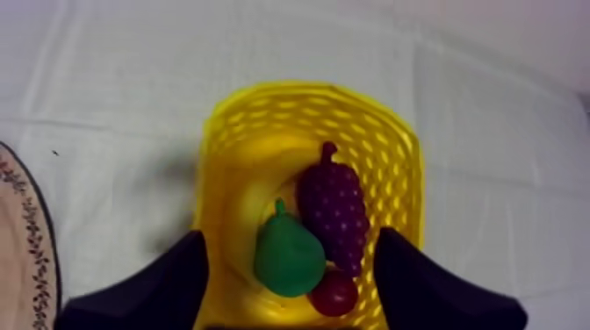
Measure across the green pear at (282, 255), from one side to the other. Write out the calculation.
Real size: about 6.1 cm
Edge pixels: (257, 279), (309, 231)
Size in pixels = sqrt((309 - 257)^2 + (279 - 231)^2) = 71 px
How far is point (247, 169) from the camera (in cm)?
32.7
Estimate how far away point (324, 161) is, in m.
0.33
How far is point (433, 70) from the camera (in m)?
0.43
